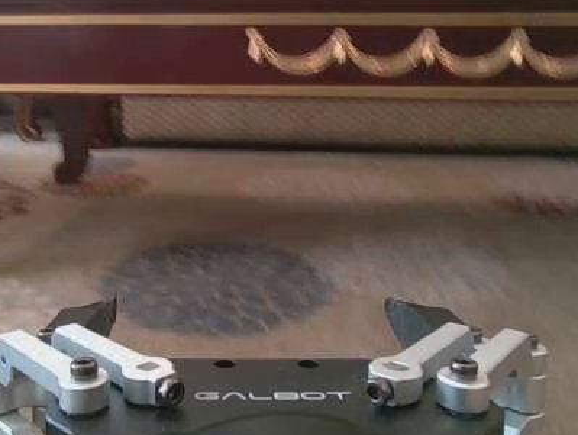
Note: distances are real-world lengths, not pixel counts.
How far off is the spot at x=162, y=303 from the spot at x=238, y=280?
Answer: 14.2 cm
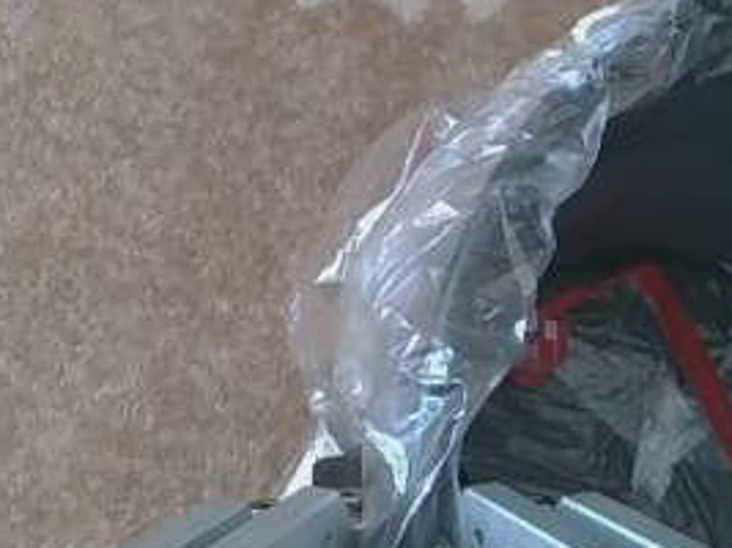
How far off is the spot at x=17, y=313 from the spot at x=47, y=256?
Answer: 2.8 cm
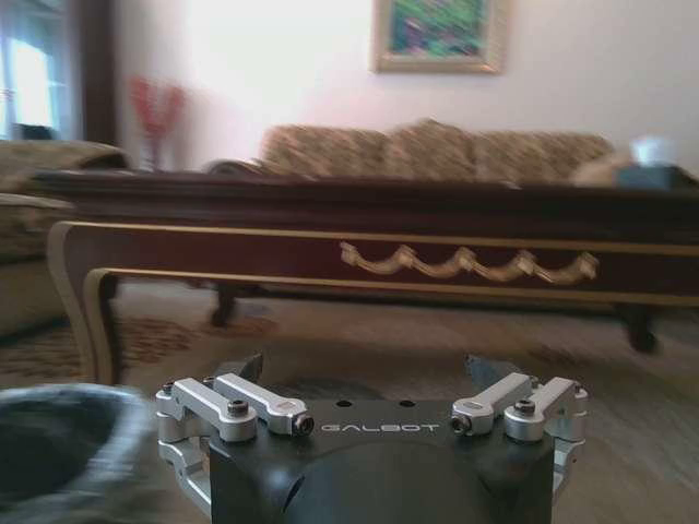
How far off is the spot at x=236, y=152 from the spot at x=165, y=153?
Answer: 51.0 cm
